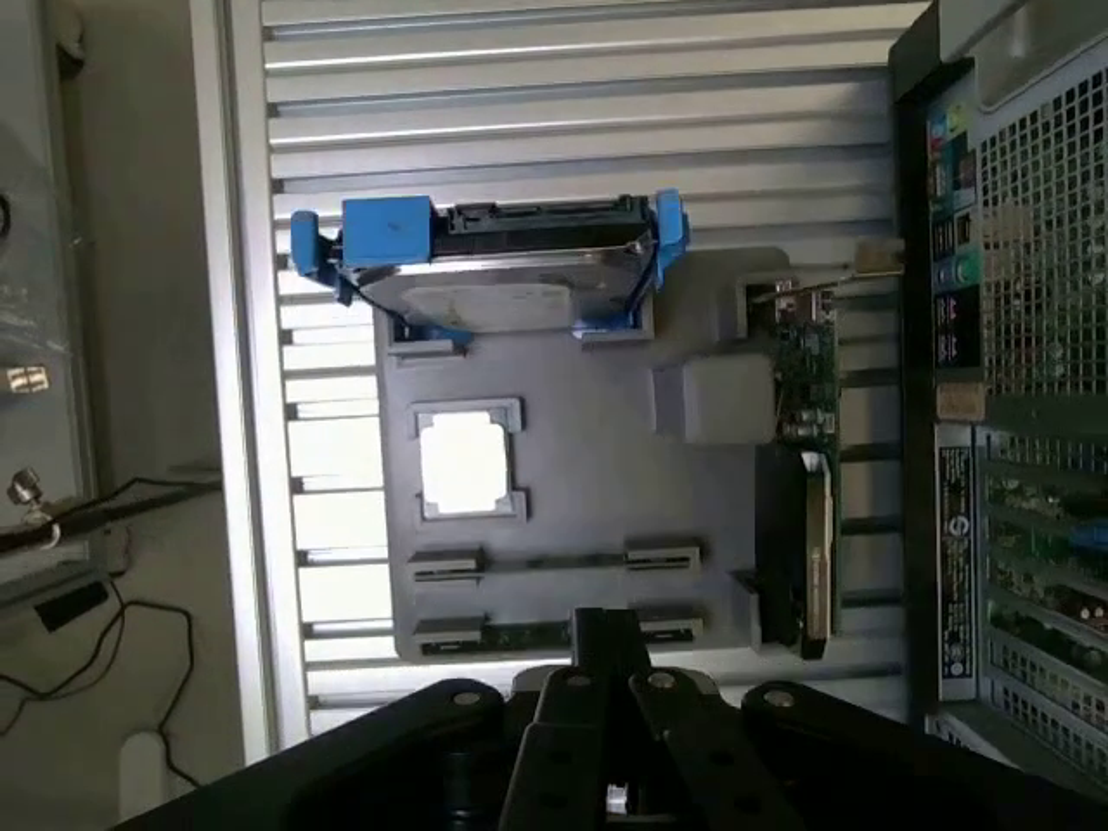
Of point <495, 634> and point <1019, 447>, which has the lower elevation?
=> point <495, 634>
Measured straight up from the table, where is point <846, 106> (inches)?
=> approximately 0.0 in
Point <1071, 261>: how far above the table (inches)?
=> approximately 4.4 in
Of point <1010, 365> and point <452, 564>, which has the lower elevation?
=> point <452, 564>
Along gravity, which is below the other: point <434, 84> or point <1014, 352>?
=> point <434, 84>
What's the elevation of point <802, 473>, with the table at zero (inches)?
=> approximately 3.2 in
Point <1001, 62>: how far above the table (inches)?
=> approximately 3.0 in
